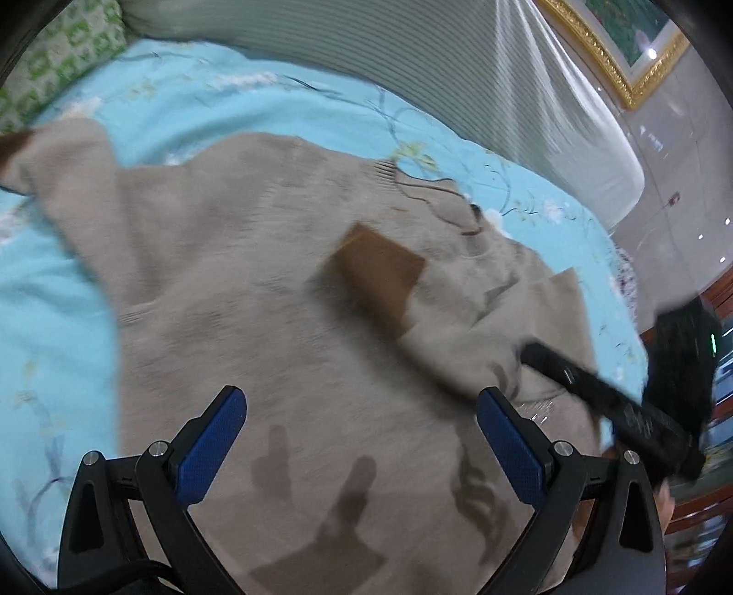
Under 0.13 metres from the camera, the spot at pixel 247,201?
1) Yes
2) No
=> 2
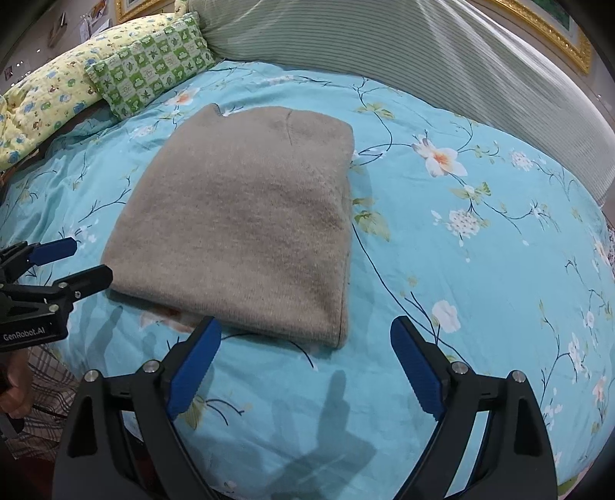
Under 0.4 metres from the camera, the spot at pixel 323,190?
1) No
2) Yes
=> 2
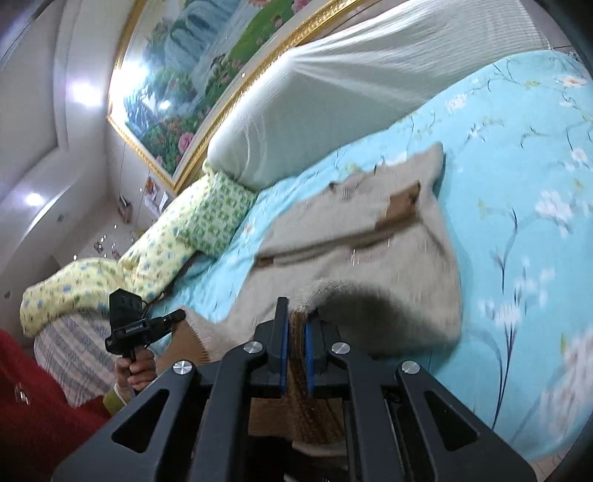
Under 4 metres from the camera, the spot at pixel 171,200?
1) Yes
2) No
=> 1
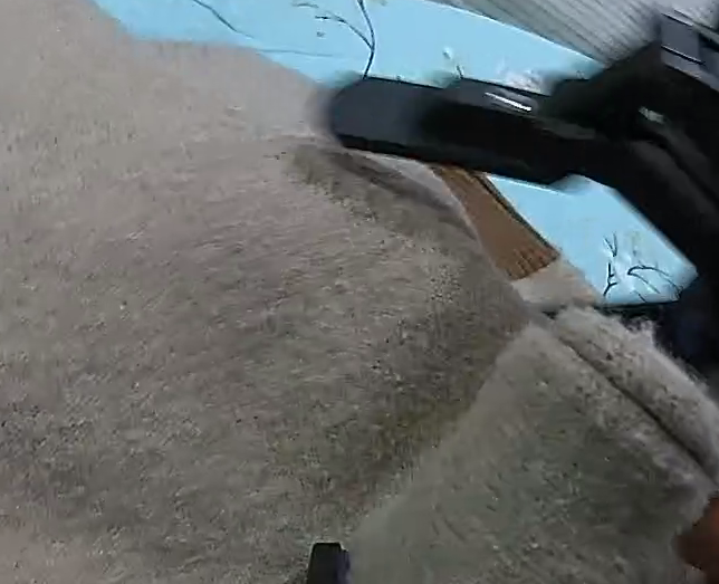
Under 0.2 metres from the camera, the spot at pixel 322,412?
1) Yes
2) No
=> 1
